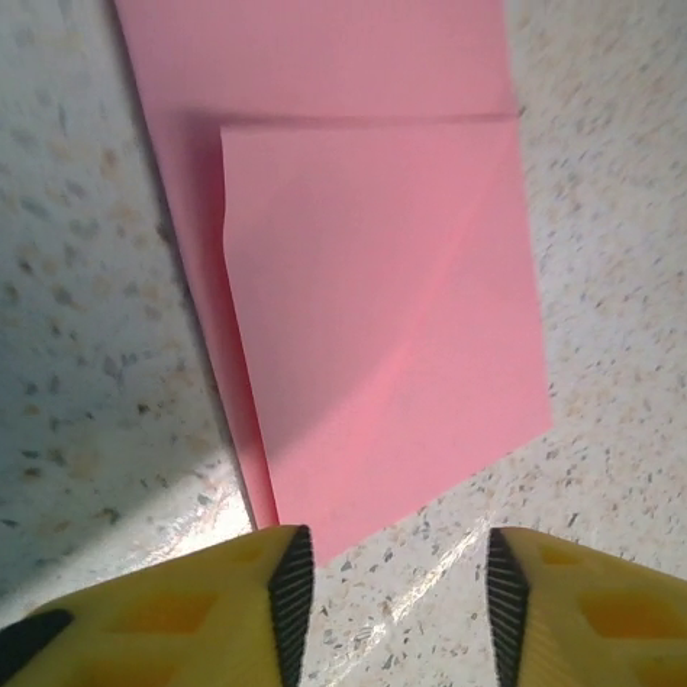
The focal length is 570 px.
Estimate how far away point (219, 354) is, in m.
0.112
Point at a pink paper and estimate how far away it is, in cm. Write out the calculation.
Pixel: (377, 242)
Opposite edges: (363, 128), (409, 512)
Size in pixels = √((409 - 363)² + (512 - 128)²) = 387 px
True size ≈ 9.5 cm
Distance from the camera = focal length · true size / size in pixels = 570 · 9.5 / 387 = 14.0 cm
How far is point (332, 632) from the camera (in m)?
0.136
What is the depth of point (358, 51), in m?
0.124
